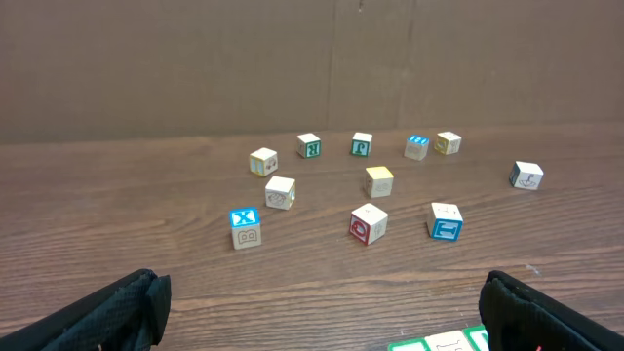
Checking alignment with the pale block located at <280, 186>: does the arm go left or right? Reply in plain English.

The lateral correction needed for the pale block located at <280, 186> is to the left.

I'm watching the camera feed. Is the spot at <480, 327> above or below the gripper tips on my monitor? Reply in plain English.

In the image, the spot at <480, 327> is below the gripper tips.

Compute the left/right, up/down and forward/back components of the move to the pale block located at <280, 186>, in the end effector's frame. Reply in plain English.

The fingertips will meet the pale block located at <280, 186> after a gripper-frame move of 41 millimetres left, 113 millimetres down and 277 millimetres forward.

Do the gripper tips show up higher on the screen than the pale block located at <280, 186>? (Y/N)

N.

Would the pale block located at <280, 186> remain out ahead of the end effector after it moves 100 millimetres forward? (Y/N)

Y

